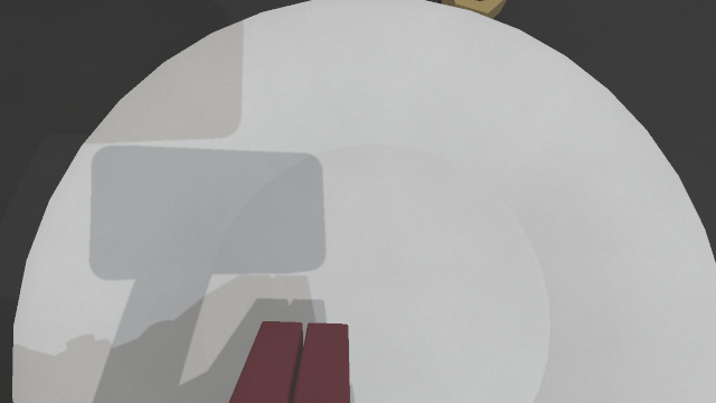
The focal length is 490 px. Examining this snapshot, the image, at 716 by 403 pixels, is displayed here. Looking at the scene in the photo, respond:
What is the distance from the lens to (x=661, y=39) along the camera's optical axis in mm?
146

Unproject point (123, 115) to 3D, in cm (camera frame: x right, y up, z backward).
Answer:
(-5.2, 1.9, -10.8)

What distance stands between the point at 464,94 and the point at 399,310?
0.056 m

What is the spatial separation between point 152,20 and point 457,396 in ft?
0.413

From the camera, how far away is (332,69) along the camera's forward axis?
121 mm

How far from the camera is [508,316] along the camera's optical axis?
0.389ft

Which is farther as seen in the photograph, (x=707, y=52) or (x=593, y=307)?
(x=707, y=52)

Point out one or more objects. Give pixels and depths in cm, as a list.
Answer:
- plate (370,223): 12.2 cm

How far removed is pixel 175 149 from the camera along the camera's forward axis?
0.370 ft

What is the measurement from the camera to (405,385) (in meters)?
0.113

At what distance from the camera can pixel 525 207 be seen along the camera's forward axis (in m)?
0.124

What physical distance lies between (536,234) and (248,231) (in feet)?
0.234

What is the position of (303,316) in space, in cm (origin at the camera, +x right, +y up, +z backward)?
(-1.3, -2.7, -11.5)

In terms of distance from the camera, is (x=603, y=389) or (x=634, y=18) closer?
(x=603, y=389)

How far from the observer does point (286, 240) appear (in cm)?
11.9

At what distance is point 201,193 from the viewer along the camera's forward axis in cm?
11.6

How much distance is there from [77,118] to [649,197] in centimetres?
14.3
